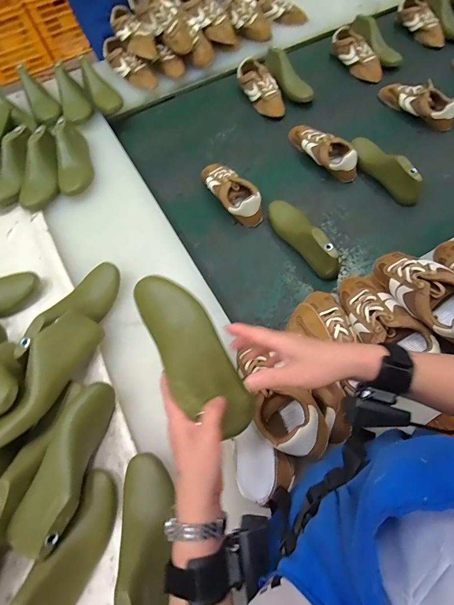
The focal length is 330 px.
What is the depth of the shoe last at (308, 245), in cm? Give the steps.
Edges: (269, 203), (338, 273)
Physical size across the line of sight ≈ 21.4 cm
Size in the image = √((338 - 269)² + (273 - 203)²) = 98 px
Distance = focal length · physical size / size in the image = 330 · 21.4 / 98 = 72.1 cm
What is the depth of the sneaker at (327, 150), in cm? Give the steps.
Edges: (293, 127), (356, 175)
Physical size across the line of sight ≈ 20.4 cm
Size in the image = √((356 - 293)² + (175 - 127)²) = 79 px
Distance = focal length · physical size / size in the image = 330 · 20.4 / 79 = 85.2 cm
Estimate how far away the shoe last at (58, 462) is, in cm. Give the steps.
Edges: (107, 384), (24, 556)
Physical size across the line of sight ≈ 28.5 cm
Size in the image = √((107 - 24)² + (556 - 384)²) = 191 px
Distance = focal length · physical size / size in the image = 330 · 28.5 / 191 = 49.2 cm
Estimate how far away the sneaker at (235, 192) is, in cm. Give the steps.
Edges: (207, 166), (262, 221)
Physical size across the line of sight ≈ 18.7 cm
Size in the image = √((262 - 207)² + (221 - 166)²) = 78 px
Distance = focal length · physical size / size in the image = 330 · 18.7 / 78 = 79.1 cm
